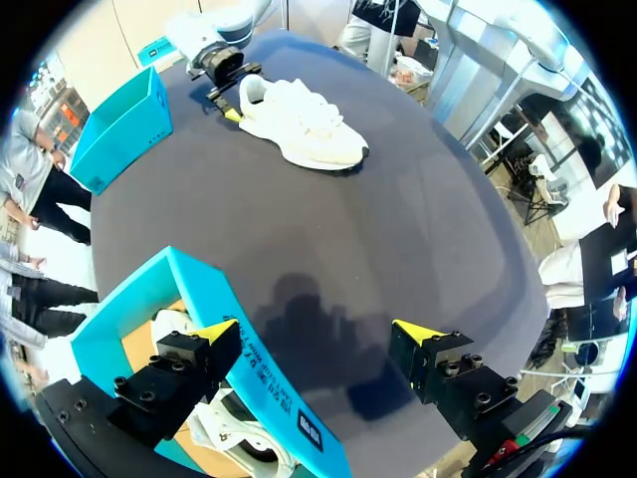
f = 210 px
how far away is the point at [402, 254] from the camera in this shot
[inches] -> 13.1
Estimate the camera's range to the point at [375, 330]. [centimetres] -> 29.6
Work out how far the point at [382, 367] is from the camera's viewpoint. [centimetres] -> 27.8
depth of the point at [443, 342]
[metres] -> 0.070
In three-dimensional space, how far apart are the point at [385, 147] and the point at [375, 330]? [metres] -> 0.355
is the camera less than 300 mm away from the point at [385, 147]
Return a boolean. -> false
